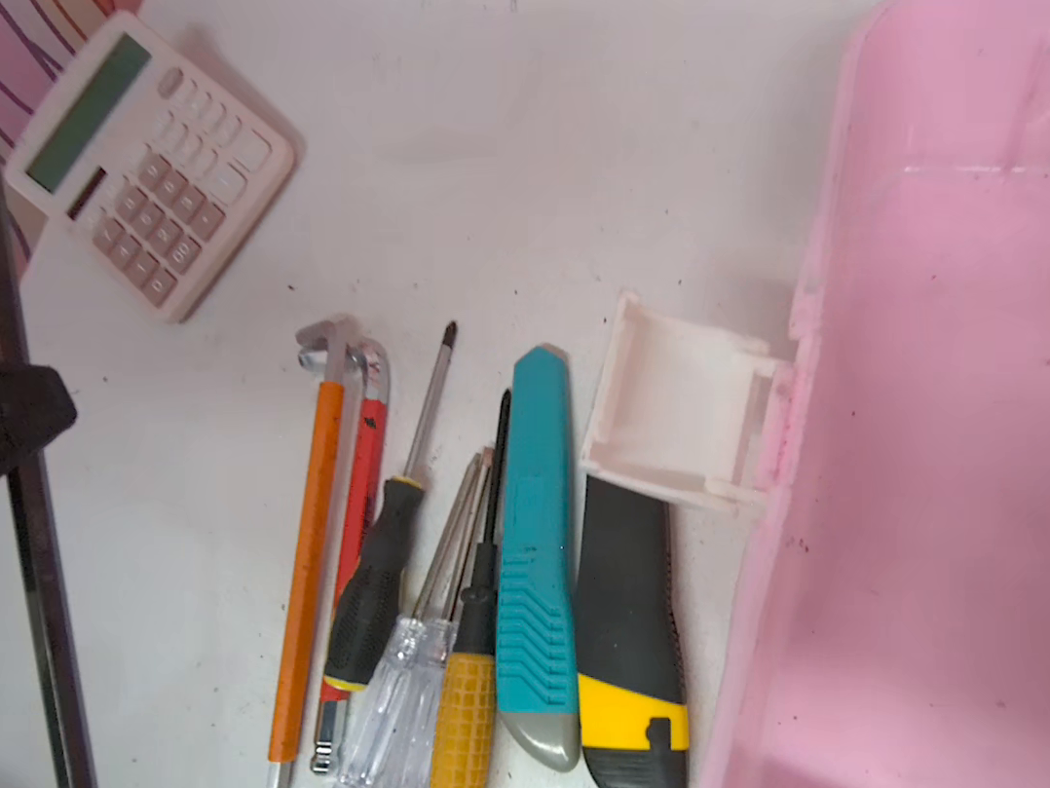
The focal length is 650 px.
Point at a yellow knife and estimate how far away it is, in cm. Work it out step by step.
Pixel: (627, 632)
Edge pixels: (576, 650), (681, 642)
Size in pixels = sqrt((681 - 576)**2 + (650 - 642)**2) = 105 px
Actual size ~ 3.9 cm
Distance from the camera = focal length * actual size / size in pixels = 650 * 3.9 / 105 = 24.1 cm
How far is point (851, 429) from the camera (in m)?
0.240
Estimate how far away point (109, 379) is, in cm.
38.1
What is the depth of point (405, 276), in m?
0.328
